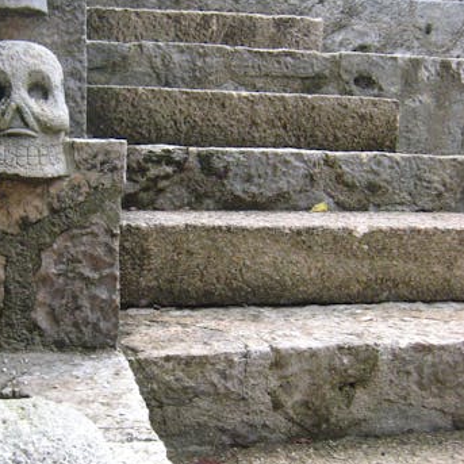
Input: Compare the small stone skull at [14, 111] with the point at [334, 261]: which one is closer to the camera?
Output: the small stone skull at [14, 111]
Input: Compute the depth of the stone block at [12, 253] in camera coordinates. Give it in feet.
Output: around 7.5 feet
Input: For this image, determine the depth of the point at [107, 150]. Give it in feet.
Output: around 7.5 feet
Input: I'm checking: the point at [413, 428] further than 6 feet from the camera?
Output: yep
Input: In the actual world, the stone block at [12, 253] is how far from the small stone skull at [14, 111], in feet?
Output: around 1.1 feet
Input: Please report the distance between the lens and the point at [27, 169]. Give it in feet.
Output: around 7.2 feet
